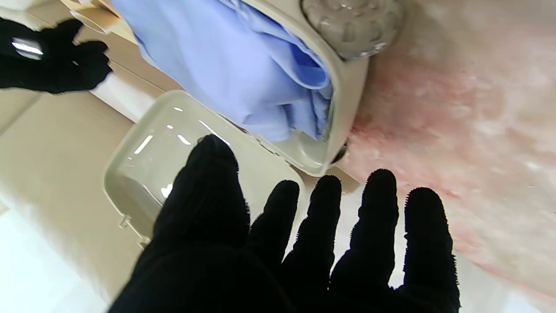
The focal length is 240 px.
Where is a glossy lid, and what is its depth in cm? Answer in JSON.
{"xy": [149, 158], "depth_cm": 39.3}
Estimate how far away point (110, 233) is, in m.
0.334
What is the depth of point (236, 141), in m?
0.401
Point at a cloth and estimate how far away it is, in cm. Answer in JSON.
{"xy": [234, 58], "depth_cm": 16.3}
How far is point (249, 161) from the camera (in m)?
0.392
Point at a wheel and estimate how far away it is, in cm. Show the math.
Pixel: (358, 24)
Opposite edges: (316, 29), (399, 29)
Size in pixels = 399 − 316 = 83 px
Physical size ≈ 4.7 cm
Distance = focal length × physical size ÷ size in pixels = 240 × 4.7 ÷ 83 = 13.6 cm
